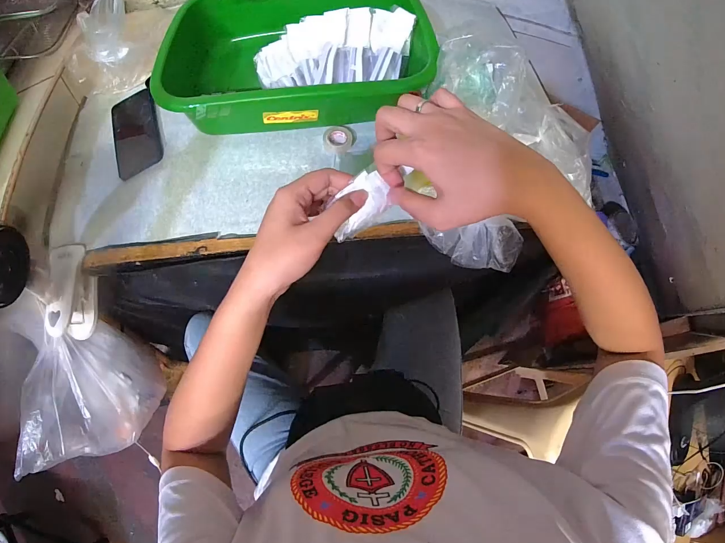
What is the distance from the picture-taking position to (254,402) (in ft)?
1.849

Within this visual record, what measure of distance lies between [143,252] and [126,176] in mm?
129

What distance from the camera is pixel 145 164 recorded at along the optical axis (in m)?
0.437

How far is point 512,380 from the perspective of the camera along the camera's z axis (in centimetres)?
113.5

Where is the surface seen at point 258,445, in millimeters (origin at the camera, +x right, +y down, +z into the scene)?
(-183, 300, 533)

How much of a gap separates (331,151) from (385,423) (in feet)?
1.214

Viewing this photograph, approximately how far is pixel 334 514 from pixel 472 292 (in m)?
0.699

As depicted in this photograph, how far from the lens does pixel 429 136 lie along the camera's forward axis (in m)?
0.233

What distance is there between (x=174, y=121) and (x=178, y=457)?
0.477 meters

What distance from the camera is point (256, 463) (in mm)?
529

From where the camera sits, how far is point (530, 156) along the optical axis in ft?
0.725

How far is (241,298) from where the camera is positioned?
0.279m

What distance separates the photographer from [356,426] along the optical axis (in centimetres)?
41.2

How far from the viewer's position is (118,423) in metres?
0.466

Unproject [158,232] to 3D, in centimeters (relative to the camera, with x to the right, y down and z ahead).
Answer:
(-28.0, -5.1, 41.7)

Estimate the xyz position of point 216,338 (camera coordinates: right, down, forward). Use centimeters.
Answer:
(-12.9, 5.9, 28.5)
